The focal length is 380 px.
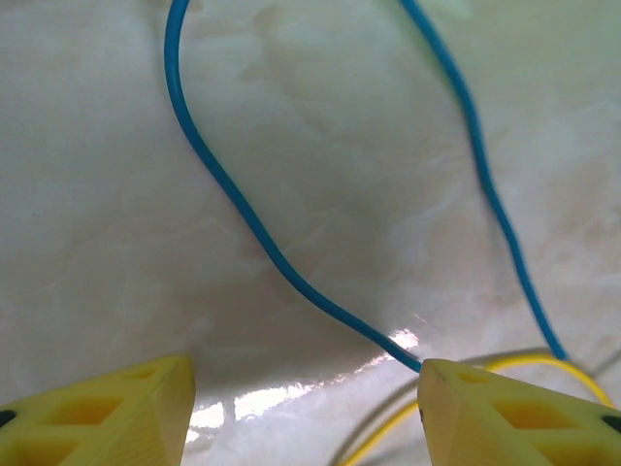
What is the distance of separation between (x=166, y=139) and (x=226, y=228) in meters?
0.03

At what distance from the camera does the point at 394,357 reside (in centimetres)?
11.0

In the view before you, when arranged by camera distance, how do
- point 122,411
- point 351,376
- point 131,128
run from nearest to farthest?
1. point 122,411
2. point 131,128
3. point 351,376

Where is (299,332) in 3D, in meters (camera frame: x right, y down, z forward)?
(-0.001, 0.026, 0.103)

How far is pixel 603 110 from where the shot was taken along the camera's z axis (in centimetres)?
11.4

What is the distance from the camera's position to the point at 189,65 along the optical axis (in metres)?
0.09

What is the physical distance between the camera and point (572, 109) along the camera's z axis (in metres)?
0.11

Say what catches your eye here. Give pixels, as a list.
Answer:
- blue cable [257, 226]

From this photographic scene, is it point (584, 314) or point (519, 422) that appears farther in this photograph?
point (584, 314)

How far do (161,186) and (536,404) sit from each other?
0.09m

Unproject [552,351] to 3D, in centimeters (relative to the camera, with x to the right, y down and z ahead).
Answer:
(8.1, 3.8, 12.3)

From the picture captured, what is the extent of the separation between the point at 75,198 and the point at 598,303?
0.515ft

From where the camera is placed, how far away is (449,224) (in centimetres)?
10.8

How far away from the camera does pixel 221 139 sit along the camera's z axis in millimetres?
92

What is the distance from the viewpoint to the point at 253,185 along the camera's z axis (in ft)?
0.31

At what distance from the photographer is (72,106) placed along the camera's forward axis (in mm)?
84

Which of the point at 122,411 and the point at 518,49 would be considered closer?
the point at 122,411

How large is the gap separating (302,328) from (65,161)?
70mm
